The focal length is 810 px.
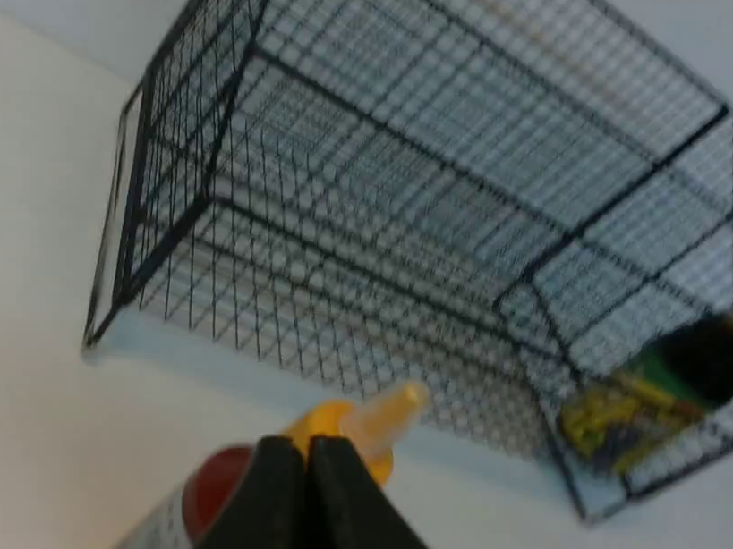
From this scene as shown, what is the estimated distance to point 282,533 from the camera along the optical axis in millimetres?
86

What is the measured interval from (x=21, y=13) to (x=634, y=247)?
0.526 metres

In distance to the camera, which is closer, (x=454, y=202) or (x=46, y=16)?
(x=46, y=16)

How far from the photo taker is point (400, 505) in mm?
450

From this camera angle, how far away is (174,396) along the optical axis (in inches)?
15.51

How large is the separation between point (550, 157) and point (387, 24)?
0.586 feet

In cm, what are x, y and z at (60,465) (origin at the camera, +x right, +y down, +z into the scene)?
(-12.7, 7.9, 32.4)

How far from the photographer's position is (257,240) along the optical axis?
54.4 cm

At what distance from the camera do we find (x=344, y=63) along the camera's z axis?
0.581m

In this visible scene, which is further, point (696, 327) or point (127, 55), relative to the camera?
point (127, 55)

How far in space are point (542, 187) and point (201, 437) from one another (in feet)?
1.295

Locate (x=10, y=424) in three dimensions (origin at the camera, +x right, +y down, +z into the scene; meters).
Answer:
(-0.147, 0.062, 0.322)

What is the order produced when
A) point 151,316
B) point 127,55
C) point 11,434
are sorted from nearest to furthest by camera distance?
point 11,434 < point 151,316 < point 127,55

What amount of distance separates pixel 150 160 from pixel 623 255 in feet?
1.454

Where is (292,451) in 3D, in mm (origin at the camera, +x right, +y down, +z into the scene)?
(-10, 23, 106)

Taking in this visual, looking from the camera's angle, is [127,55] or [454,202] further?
[454,202]

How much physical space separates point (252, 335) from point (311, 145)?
0.210m

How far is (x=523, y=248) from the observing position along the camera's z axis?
71.3 cm

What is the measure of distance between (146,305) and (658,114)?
432 mm

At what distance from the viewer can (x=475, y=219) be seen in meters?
0.687

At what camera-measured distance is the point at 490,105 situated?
62.1cm

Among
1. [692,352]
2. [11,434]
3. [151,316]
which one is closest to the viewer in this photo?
[11,434]

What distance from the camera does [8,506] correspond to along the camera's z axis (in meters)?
0.297
